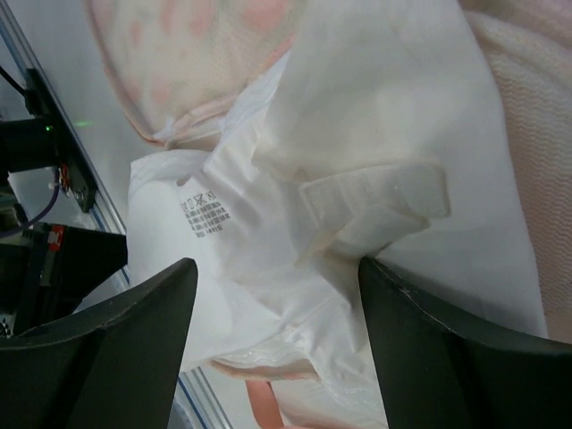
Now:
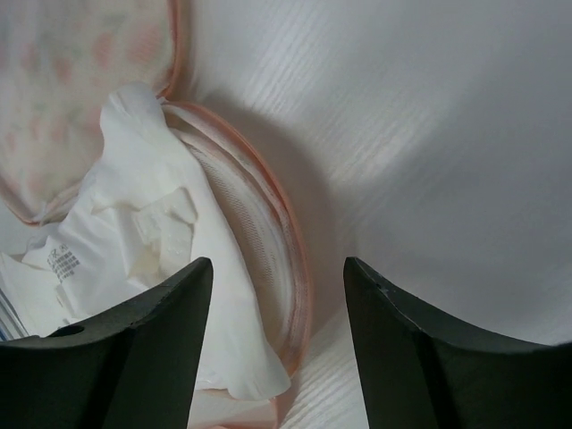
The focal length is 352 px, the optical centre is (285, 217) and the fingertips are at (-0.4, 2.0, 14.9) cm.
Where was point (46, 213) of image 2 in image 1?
[173, 132]
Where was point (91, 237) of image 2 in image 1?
[249, 188]
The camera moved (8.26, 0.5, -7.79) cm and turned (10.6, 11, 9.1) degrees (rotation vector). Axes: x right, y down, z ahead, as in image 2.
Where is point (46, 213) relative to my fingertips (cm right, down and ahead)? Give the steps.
Same point in image 1: (173, 132)
Lens distortion: small
With the camera's turn undone = (173, 132) rotated by (-10.6, -11, -9.1) degrees = (89, 220)
Parallax in x = 89 − 46 = 43 px
Pixels from centre = 89 − 285 = -196 px
Depth = (focal length × move right − pixels from centre × move ahead) / parallax = (352 × 8.26 − (-196) × (-7.79)) / 43 = (2907.52 − 1526.84) / 43 = 1380.68 / 43 = 32.1 cm
Right of the camera ≈ -22.2 cm
Down from the camera ≈ -0.4 cm
From the fingertips = (right, down, depth) − fingertips = (-22.2, -0.4, 32.1) − (-0.4, 2.0, 14.9) = (-21.8, -2.4, 17.2) cm
Between the fingers? no
